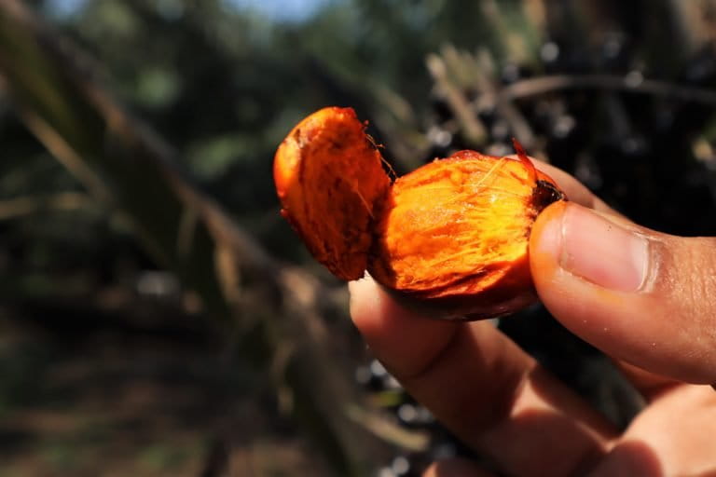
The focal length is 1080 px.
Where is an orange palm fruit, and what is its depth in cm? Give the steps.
Pixel: (413, 216)
Opposite edges: (273, 169), (528, 258)
Apparent span = √((528 - 273)² + (258 - 169)²) = 270 px
True span ≈ 4.0 cm
Depth = focal length · true span / apparent span = 1080 · 4.0 / 270 = 16.0 cm
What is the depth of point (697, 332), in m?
0.157
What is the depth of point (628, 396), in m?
0.225
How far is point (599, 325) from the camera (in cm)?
16.0
